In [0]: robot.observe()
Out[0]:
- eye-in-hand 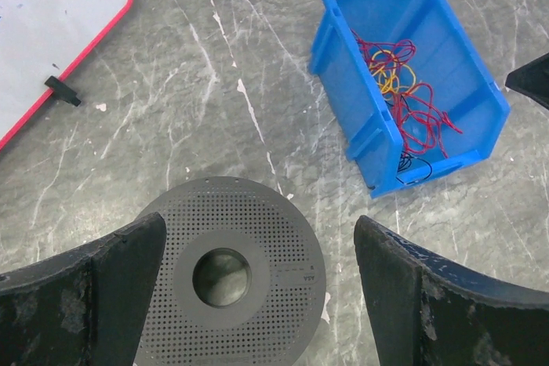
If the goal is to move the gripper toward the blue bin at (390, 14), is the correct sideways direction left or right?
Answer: Right.
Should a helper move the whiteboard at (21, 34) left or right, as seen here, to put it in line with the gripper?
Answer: Right.
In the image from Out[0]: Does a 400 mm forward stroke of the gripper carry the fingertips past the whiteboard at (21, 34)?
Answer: Yes.
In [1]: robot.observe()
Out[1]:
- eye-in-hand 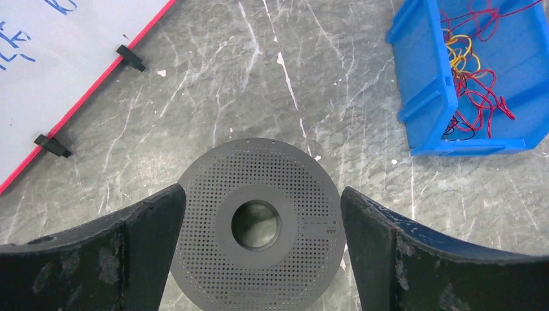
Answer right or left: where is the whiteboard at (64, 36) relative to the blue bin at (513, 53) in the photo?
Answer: Left.
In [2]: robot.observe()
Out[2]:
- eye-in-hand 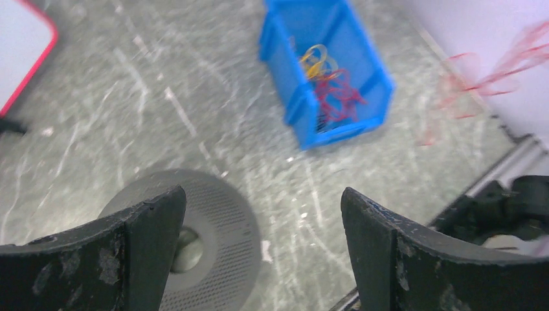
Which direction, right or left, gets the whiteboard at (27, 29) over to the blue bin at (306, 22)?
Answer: Right.
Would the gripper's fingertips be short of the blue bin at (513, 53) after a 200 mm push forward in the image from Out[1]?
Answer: Yes.
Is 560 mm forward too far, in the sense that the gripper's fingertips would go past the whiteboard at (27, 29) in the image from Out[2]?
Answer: Yes.
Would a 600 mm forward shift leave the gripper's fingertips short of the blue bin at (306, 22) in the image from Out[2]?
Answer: No.
